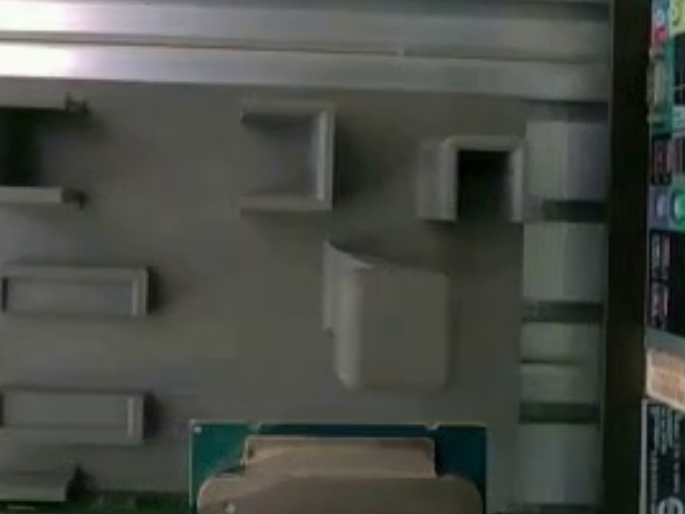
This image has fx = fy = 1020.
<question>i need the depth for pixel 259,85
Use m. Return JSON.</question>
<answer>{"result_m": 0.391}</answer>
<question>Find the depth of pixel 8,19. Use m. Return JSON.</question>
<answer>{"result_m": 0.383}</answer>
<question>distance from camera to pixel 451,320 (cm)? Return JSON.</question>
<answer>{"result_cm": 25.7}</answer>
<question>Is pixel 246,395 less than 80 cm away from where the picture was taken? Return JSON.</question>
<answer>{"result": true}</answer>
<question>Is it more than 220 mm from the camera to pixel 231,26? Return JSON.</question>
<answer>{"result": true}</answer>
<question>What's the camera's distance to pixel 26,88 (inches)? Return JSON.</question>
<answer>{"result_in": 15.1}</answer>
